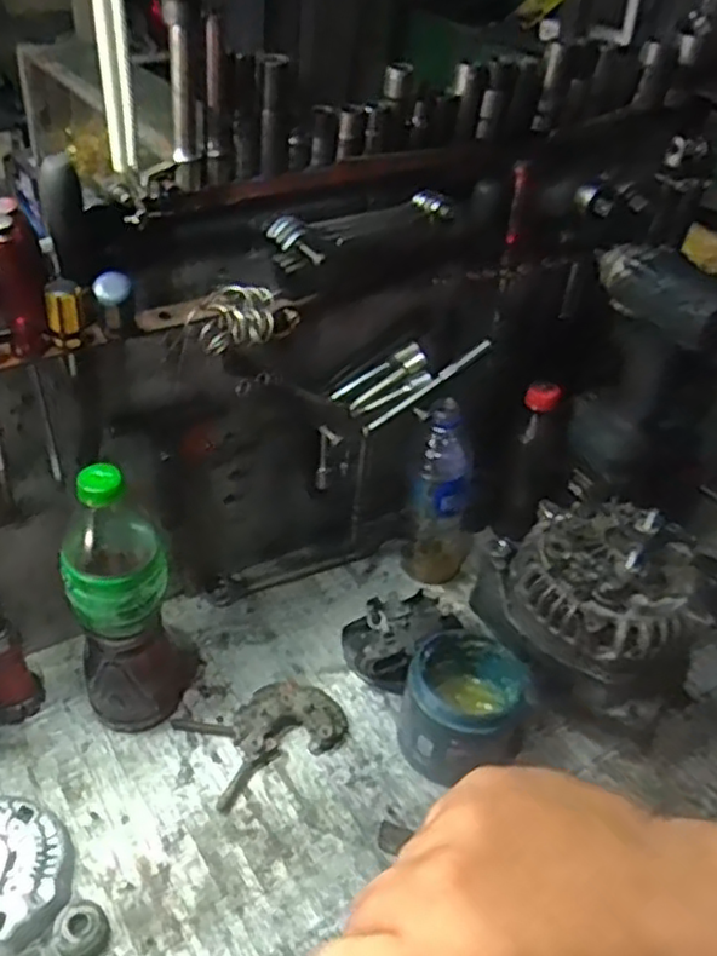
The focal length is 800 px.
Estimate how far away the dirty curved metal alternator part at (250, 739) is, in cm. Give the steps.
Edges: (216, 801), (349, 729)
Real size ≈ 13.3 cm
Apparent size = sqrt((349 - 216)^2 + (801 - 729)^2) = 151 px
Distance from the camera = focal length * real size / apparent size = 800 * 13.3 / 151 = 70.5 cm
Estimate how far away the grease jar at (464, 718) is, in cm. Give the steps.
Edges: (448, 630), (448, 787)
Real size ≈ 13.5 cm
Apparent size = 787 - 630 = 157 px
Distance from the camera = focal length * real size / apparent size = 800 * 13.5 / 157 = 68.8 cm
